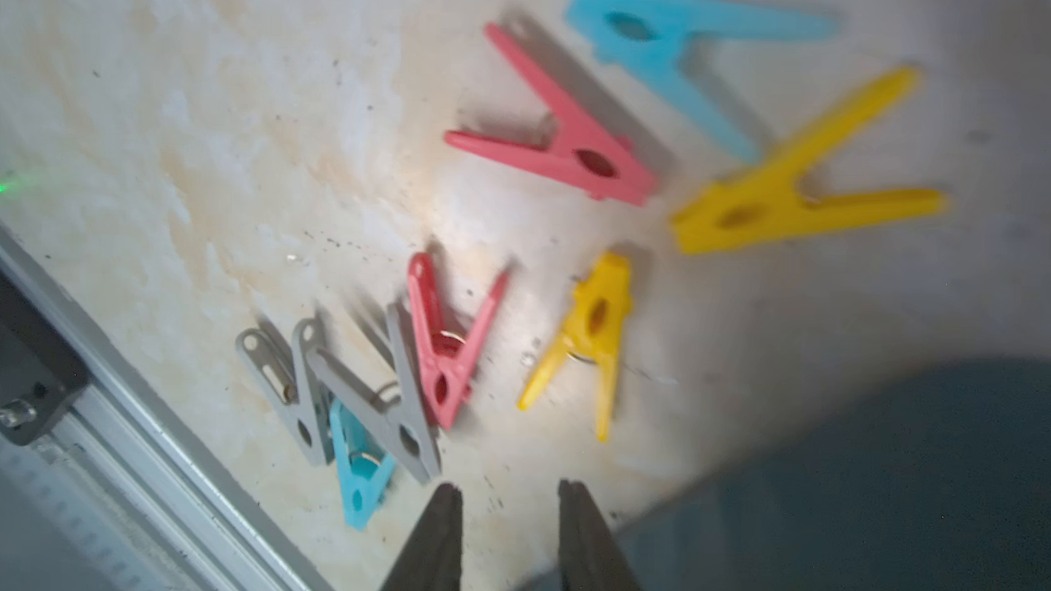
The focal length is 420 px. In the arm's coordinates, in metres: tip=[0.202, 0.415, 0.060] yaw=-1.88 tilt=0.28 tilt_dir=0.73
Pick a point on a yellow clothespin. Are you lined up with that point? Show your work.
Yellow clothespin: at (752, 208)
Spot straight below the gripper: (548, 374)
Error right in the picture ≈ 0.048 m
Error up in the picture ≈ 0.054 m
Picture right, in the arm's axes = (cos(yaw), sin(yaw)) = (cos(-1.88), sin(-1.88)) = (-0.304, -0.953)
Picture up, in the arm's axes = (-sin(yaw), cos(yaw)) = (0.953, -0.304)
Move = error right · picture right + error up · picture up = 0.048 · (-0.304, -0.953) + 0.054 · (0.953, -0.304) = (0.037, -0.062) m
Goal = tip + move = (0.202, 0.415) + (0.037, -0.062) = (0.239, 0.353) m
Distance to move = √(0.037² + (-0.062)²) = 0.072 m
Lined up (within 0.02 m)? 0.072 ≥ 0.02, so no
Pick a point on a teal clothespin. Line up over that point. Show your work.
Teal clothespin: at (640, 27)
Spot straight below the gripper: (548, 374)
Error right in the picture ≈ 0.019 m
Error up in the picture ≈ 0.091 m
Picture right, in the arm's axes = (cos(yaw), sin(yaw)) = (cos(-1.88), sin(-1.88)) = (-0.304, -0.953)
Picture up, in the arm's axes = (-sin(yaw), cos(yaw)) = (0.953, -0.304)
Move = error right · picture right + error up · picture up = 0.019 · (-0.304, -0.953) + 0.091 · (0.953, -0.304) = (0.081, -0.046) m
Goal = tip + move = (0.202, 0.415) + (0.081, -0.046) = (0.283, 0.369) m
Distance to move = √(0.081² + (-0.046)²) = 0.093 m
Already lined up (within 0.02 m)? 0.093 ≥ 0.02, so no
